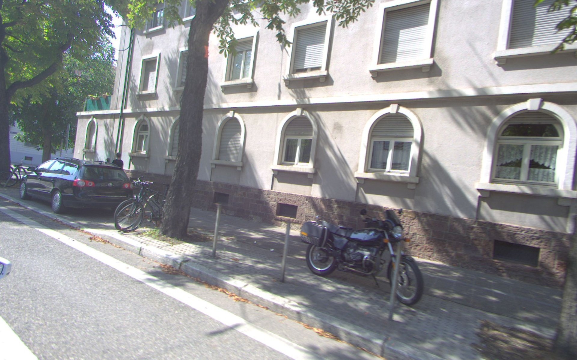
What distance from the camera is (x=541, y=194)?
6367 mm

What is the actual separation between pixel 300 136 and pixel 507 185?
5798mm

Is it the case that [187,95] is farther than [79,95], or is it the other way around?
[79,95]

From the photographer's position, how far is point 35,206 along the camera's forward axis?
855 cm

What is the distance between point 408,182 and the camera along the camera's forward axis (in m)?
7.80

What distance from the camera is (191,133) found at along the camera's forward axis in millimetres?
6194

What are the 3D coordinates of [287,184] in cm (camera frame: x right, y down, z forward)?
(-8, -12, 992)

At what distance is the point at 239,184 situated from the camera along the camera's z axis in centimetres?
1106

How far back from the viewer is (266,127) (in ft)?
34.4

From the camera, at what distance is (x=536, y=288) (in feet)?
19.0

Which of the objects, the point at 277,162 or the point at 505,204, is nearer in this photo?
the point at 505,204

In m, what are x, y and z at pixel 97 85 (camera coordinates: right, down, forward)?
(-15.79, -8.10, 24.39)

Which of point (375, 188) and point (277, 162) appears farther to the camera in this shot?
point (277, 162)

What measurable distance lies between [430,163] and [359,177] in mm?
1883

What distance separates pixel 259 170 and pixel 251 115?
2049 millimetres

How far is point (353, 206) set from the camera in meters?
8.53

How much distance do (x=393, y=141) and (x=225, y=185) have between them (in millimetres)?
6274

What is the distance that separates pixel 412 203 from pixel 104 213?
8.91 m

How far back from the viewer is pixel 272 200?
1010 cm

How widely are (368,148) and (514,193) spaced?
11.6 feet

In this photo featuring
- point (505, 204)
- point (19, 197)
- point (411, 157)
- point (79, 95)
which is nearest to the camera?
point (505, 204)

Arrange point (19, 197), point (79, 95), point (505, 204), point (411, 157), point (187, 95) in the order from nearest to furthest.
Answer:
point (187, 95)
point (505, 204)
point (411, 157)
point (19, 197)
point (79, 95)

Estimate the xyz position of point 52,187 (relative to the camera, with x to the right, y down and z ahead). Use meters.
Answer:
(-6.71, -0.01, 8.37)
